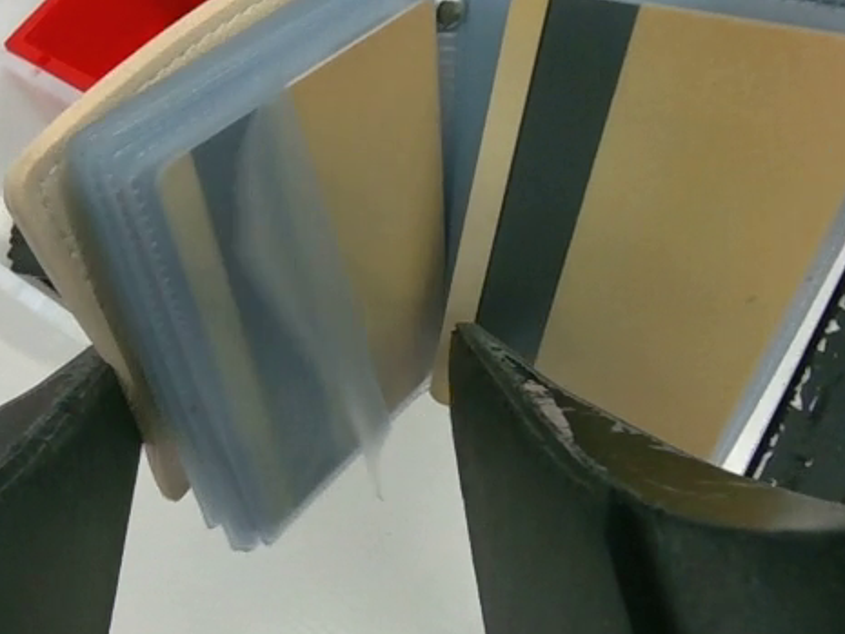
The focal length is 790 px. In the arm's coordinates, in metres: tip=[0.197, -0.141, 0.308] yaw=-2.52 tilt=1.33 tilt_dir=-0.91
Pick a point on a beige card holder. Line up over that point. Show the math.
Beige card holder: pixel (71, 193)
Going straight down, the gripper lands at: (296, 340)
Gap right in the picture ≈ -0.019 m
Gap up in the picture ≈ 0.003 m
Picture right, in the arm's axes = (cos(yaw), sin(yaw)) = (cos(-2.52), sin(-2.52)) = (-0.813, -0.582)
Picture up, in the arm's axes = (-sin(yaw), cos(yaw)) = (0.582, -0.813)
Move = gap right · picture right + gap up · picture up = -0.019 · (-0.813, -0.582) + 0.003 · (0.582, -0.813) = (0.017, 0.009) m
Goal = tip + move = (0.197, -0.141) + (0.017, 0.009) = (0.214, -0.132) m
Distance to move = √(0.017² + 0.009²) = 0.019 m
Already lined up (within 0.02 m)? 0.019 < 0.02, so yes
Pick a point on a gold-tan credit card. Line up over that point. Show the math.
Gold-tan credit card: pixel (707, 222)
Going straight down, the gripper lands at: (296, 340)
Gap right in the picture ≈ 0.068 m
Gap up in the picture ≈ 0.006 m
Picture right, in the arm's axes = (cos(yaw), sin(yaw)) = (cos(-2.52), sin(-2.52)) = (-0.813, -0.582)
Picture up, in the arm's axes = (-sin(yaw), cos(yaw)) = (0.582, -0.813)
Move = gap right · picture right + gap up · picture up = 0.068 · (-0.813, -0.582) + 0.006 · (0.582, -0.813) = (-0.052, -0.044) m
Goal = tip + move = (0.197, -0.141) + (-0.052, -0.044) = (0.145, -0.185) m
Distance to move = √((-0.052)² + (-0.044)²) = 0.068 m
Already lined up (within 0.02 m)? 0.068 ≥ 0.02, so no
